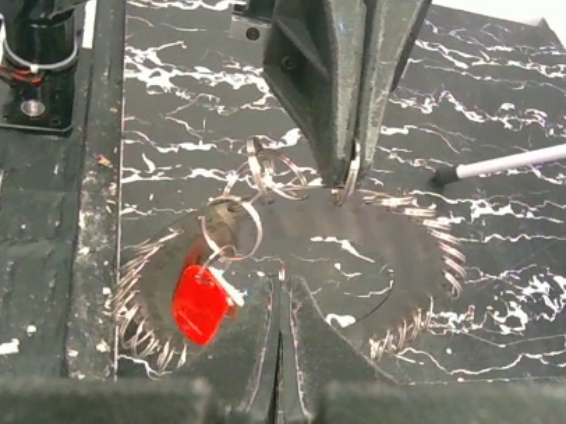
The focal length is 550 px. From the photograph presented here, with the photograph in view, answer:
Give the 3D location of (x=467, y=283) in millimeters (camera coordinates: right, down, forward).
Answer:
(185, 72, 544)

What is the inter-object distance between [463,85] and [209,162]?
1.321ft

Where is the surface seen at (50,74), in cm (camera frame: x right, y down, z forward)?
(-22.4, -13.2, 52.7)

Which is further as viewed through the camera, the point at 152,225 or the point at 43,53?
the point at 43,53

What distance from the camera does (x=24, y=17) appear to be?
1.521ft

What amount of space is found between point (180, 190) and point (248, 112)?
0.135m

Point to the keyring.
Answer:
(437, 254)

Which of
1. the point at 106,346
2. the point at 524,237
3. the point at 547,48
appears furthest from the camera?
the point at 547,48

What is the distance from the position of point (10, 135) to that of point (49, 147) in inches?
1.33

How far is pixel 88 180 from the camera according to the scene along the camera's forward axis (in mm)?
499

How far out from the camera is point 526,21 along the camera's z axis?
3.152ft

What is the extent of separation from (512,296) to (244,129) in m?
0.325

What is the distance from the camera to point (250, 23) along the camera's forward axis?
0.223m

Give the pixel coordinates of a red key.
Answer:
(200, 300)

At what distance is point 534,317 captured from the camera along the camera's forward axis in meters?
0.546

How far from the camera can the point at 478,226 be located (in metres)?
0.596

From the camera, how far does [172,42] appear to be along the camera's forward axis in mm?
619

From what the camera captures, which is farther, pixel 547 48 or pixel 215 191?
pixel 547 48

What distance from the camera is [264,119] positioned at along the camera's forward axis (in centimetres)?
59.3
